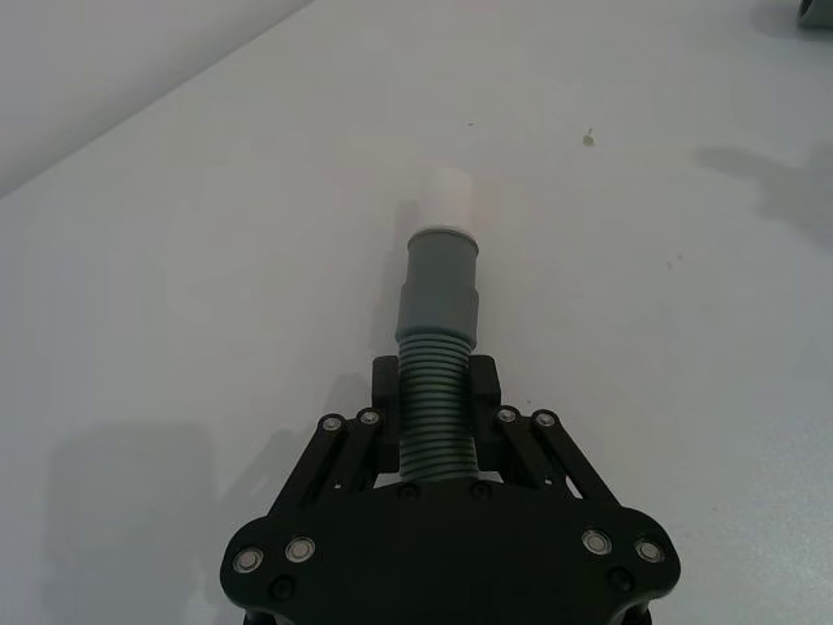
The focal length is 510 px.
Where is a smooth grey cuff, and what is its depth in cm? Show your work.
Pixel: (440, 280)
Edges: (404, 283), (475, 289)
Apparent size = √((475 − 404)² + (289 − 283)²) = 71 px
Actual size ≈ 2.4 cm
Distance from the camera = focal length × actual size ÷ apparent size = 510 × 2.4 ÷ 71 = 17.2 cm
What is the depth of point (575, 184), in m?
0.21
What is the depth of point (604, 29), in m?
0.25
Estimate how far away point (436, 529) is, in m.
0.09
